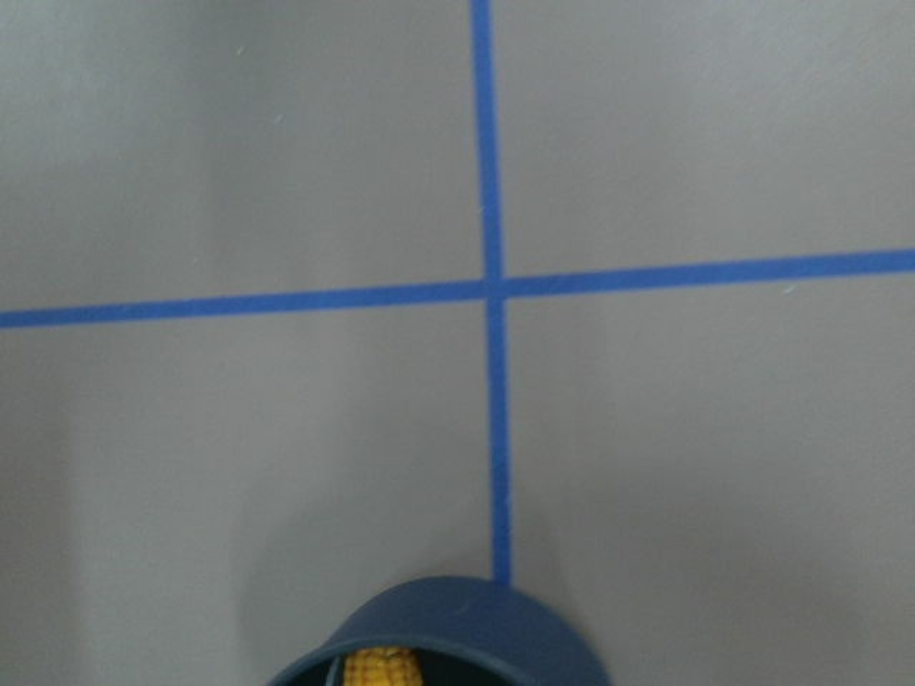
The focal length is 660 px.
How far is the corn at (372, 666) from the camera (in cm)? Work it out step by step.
Physical size ≈ 3.5 cm
Endpoints: (345, 666), (418, 666)
Size in the image = 418 - 345 = 73 px
Distance = focal length · physical size / size in the image = 660 · 3.5 / 73 = 31.6 cm
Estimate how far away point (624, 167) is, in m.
0.321
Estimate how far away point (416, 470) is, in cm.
34.3
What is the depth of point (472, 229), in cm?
33.6
